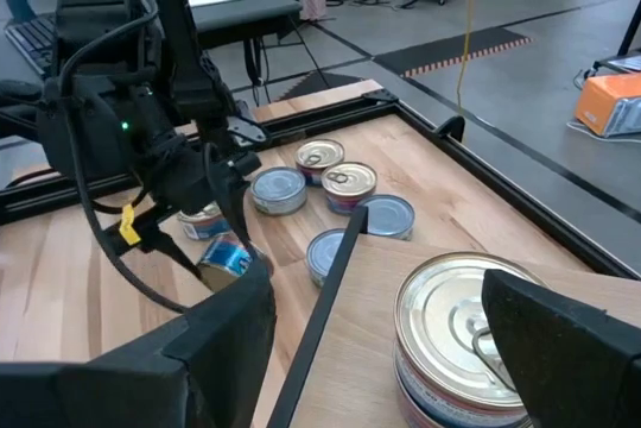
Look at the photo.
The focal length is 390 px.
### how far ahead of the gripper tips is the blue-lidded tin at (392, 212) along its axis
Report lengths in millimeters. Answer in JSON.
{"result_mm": 412}

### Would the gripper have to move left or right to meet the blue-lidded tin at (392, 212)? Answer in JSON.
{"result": "right"}

